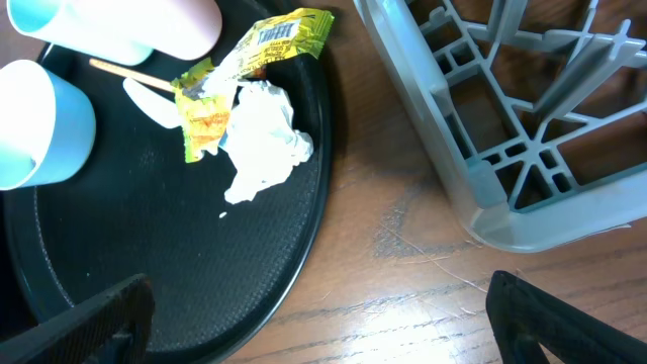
In the photo, the light-blue cup at [62, 141] is found to the left of the gripper.
Seen from the camera, the light-blue cup at [62, 141] lies at a depth of 0.277 m.
